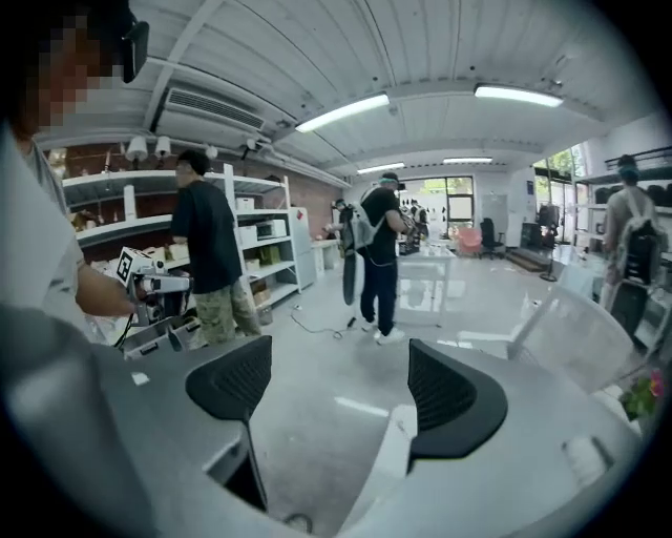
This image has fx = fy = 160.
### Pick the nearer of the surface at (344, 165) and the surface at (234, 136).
It looks like the surface at (234, 136) is nearer.

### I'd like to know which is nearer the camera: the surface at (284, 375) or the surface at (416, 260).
The nearer one is the surface at (284, 375).

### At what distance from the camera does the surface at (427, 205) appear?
That's 4.6 meters.

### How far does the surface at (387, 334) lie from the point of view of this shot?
It's about 1.4 meters away.

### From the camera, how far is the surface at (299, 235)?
Depth: 2.7 meters.

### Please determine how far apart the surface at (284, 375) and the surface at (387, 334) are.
That's roughly 1.0 meters.

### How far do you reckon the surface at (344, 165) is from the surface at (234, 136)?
roughly 2.8 meters

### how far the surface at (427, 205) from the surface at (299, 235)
My estimate is 4.4 meters.

